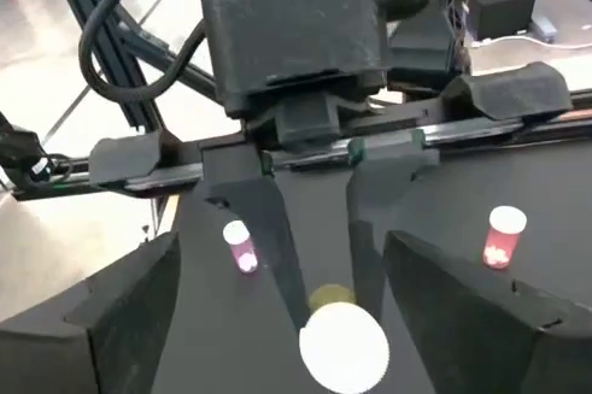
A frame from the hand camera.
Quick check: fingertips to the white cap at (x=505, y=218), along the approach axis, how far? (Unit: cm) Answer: Around 20.9 cm to go.
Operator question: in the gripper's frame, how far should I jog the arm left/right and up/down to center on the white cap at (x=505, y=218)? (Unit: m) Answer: The gripper should go 0.217 m to the right and 0.095 m down.
